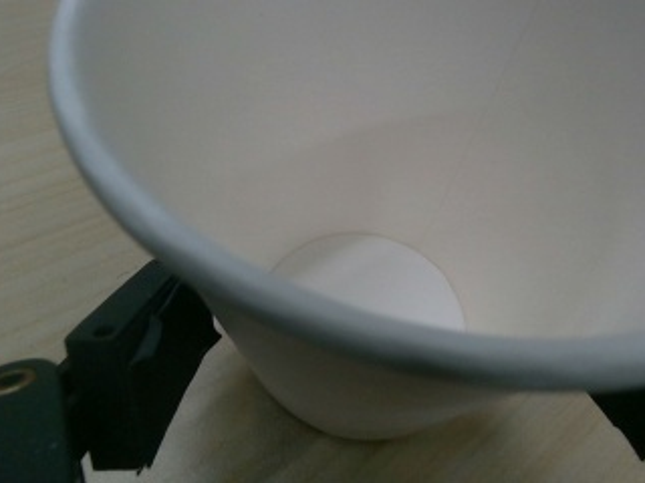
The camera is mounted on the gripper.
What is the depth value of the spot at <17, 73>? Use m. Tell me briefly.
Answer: Measured from the camera, the spot at <17, 73> is 0.190 m away.
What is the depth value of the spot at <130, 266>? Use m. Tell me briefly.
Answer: Measured from the camera, the spot at <130, 266> is 0.138 m away.
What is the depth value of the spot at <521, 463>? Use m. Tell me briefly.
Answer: Measured from the camera, the spot at <521, 463> is 0.111 m away.
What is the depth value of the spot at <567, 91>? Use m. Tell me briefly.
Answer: Measured from the camera, the spot at <567, 91> is 0.079 m away.
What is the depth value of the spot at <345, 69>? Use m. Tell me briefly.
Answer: Measured from the camera, the spot at <345, 69> is 0.089 m away.
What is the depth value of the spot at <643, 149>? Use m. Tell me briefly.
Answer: Measured from the camera, the spot at <643, 149> is 0.070 m away.
